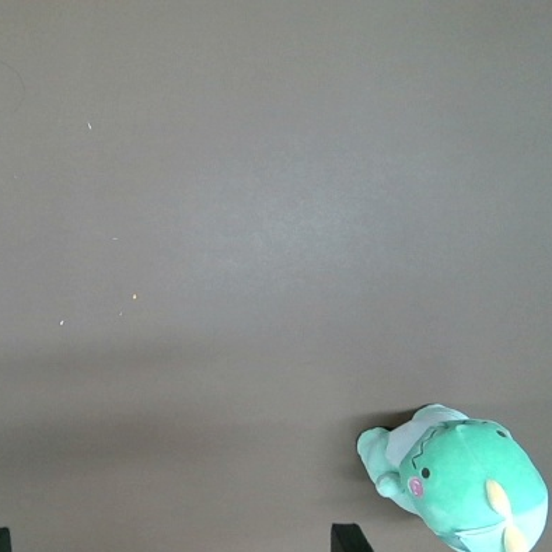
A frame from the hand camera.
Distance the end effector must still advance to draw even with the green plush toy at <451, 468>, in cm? About 24.4 cm.
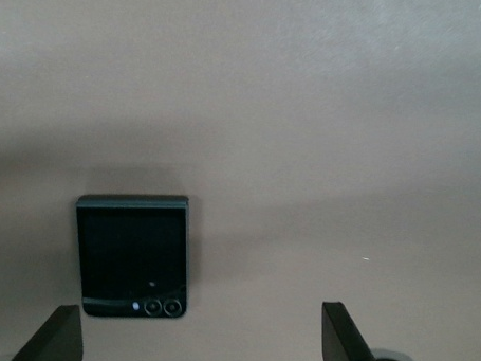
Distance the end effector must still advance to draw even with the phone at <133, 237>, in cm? About 10.1 cm.
